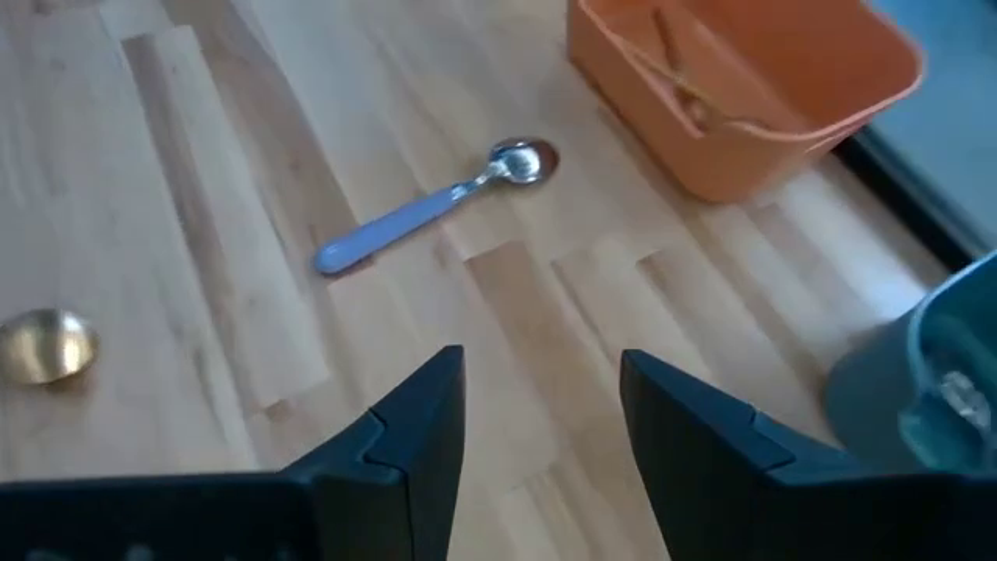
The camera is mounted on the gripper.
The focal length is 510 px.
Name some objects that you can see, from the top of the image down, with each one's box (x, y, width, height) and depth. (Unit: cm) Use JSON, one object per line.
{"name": "orange plastic container", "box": [569, 0, 353, 203], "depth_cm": 36.3}
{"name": "blue handled spoon", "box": [313, 139, 246, 135], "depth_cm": 31.5}
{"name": "teal plastic container", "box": [824, 252, 173, 219], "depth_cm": 20.0}
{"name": "small metal bowl", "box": [0, 309, 98, 76], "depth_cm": 23.8}

